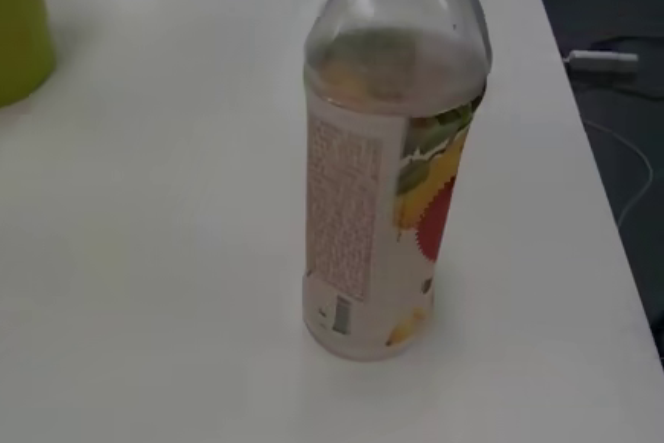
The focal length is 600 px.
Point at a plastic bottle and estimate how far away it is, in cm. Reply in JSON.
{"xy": [393, 150], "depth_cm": 21.3}
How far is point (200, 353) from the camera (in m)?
0.31
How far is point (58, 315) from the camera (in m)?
0.33
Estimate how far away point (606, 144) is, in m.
1.82
